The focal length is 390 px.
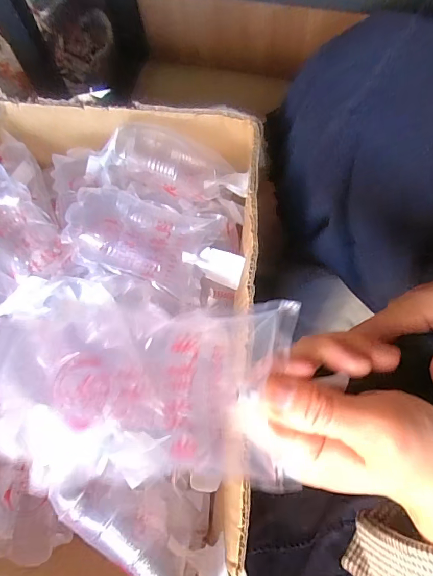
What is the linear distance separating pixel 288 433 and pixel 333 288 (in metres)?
0.418

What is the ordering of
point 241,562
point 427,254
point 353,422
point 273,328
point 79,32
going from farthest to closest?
point 79,32 > point 427,254 > point 241,562 > point 273,328 > point 353,422

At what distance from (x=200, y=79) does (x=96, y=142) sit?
0.524 m

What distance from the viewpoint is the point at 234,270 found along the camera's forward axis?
0.339 meters

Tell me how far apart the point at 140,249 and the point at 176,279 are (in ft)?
0.146

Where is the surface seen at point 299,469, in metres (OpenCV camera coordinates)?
(0.038, 0.084, 0.180)

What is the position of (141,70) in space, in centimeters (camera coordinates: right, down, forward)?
(-15.0, -43.7, 77.9)

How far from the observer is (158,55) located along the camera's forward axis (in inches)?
29.33

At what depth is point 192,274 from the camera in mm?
346

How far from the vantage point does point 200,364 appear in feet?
0.648

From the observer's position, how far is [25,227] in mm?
378

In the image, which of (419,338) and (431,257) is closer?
(419,338)

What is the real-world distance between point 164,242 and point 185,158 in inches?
3.63

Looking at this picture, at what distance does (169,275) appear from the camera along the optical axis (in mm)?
355

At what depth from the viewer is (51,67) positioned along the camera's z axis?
55.4cm

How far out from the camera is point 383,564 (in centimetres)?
23.5

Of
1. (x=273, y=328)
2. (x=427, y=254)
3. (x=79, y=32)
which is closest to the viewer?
(x=273, y=328)

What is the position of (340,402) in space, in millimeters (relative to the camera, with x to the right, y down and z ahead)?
(57, 53, 178)

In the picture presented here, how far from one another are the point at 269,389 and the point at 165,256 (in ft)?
0.679

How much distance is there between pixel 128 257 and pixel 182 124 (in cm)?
14.1

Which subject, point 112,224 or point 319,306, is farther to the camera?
point 319,306

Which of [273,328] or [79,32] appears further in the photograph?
[79,32]

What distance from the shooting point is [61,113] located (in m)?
0.379
